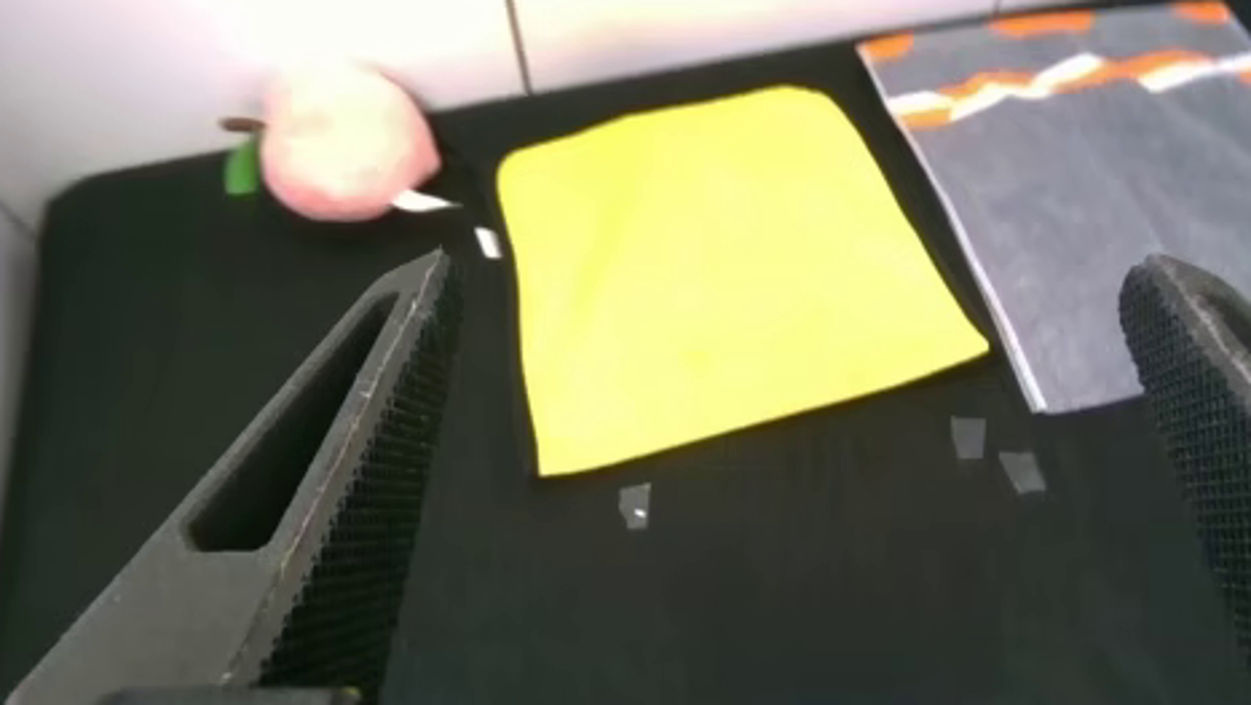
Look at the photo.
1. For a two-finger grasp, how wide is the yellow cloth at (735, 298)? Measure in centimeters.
28.1
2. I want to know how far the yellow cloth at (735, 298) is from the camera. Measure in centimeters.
58.6
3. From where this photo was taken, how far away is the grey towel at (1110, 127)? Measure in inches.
27.1
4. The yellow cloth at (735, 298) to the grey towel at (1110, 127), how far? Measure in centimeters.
35.5
